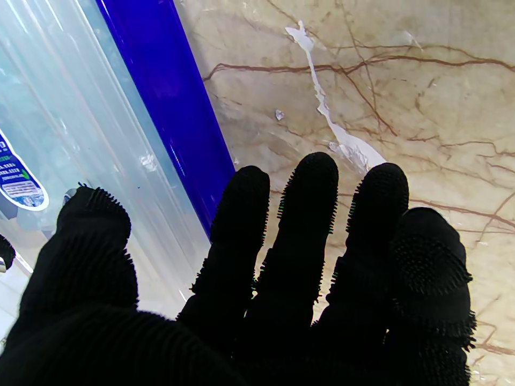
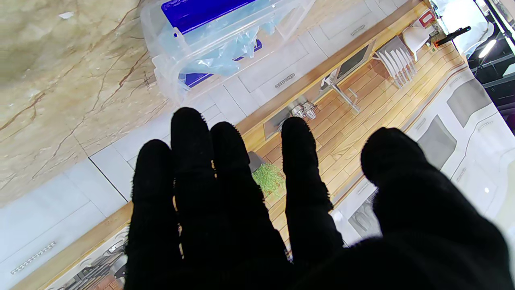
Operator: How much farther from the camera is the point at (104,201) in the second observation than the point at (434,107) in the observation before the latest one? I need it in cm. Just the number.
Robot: 36.8
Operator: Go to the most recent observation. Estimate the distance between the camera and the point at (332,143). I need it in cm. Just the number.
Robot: 66.9
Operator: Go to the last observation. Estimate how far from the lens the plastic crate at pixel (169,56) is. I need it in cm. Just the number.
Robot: 20.2
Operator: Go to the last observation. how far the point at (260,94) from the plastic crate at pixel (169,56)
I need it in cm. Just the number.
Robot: 45.6
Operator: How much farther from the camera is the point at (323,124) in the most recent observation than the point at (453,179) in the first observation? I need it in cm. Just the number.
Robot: 55.1
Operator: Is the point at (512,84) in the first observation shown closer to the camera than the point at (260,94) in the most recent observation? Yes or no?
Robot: yes
